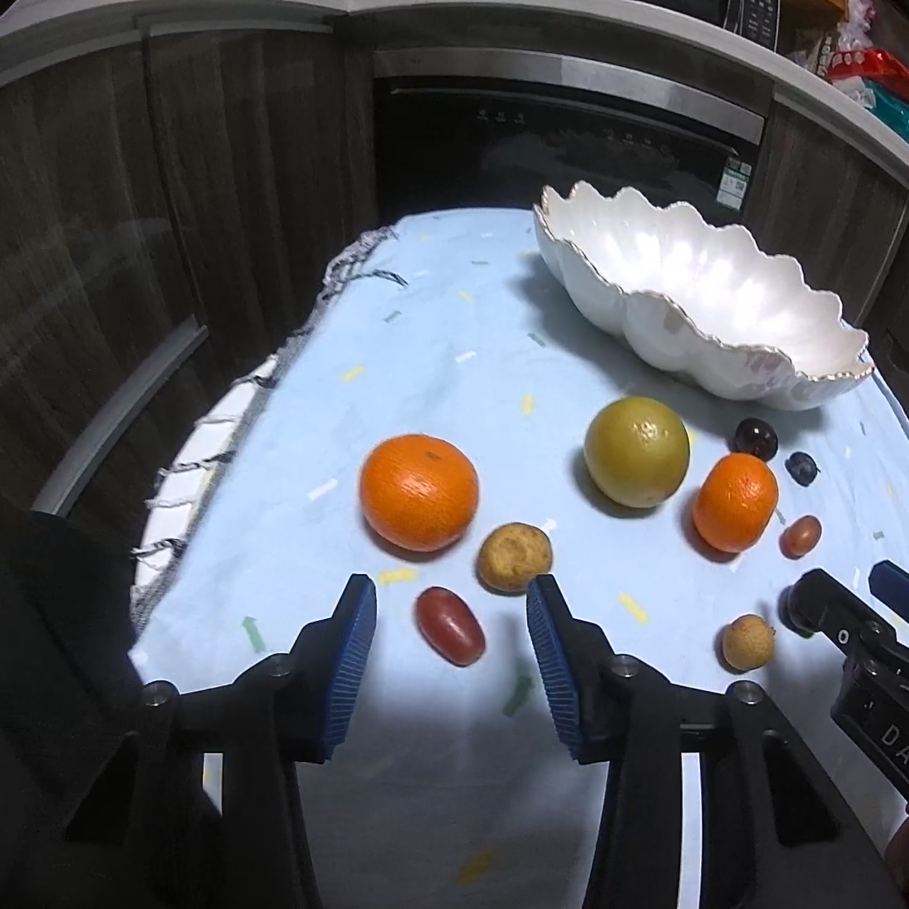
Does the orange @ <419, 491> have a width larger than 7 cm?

No.

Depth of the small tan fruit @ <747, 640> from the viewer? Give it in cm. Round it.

Maybe 12 cm.

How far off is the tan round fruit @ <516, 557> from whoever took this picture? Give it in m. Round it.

The tan round fruit @ <516, 557> sits about 0.14 m away.

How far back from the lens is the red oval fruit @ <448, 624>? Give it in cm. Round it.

It's about 13 cm away.

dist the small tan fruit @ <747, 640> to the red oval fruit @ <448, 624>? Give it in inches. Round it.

About 4 in, straight-line.

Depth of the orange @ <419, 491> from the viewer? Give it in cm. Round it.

Close to 14 cm.

